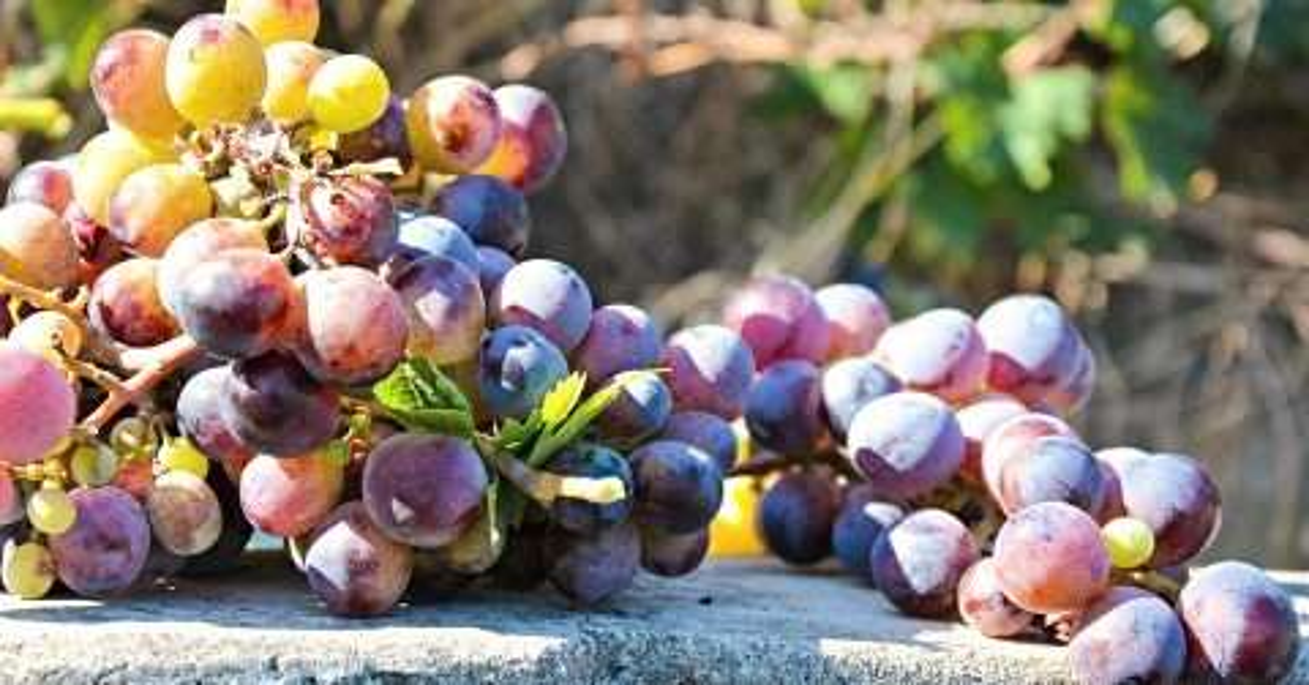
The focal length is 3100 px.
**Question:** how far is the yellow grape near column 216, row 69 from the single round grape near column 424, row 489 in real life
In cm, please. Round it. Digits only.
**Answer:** 8

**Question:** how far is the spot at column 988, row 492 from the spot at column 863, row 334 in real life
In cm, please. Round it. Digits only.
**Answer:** 6

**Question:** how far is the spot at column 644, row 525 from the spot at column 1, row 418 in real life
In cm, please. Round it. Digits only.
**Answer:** 11

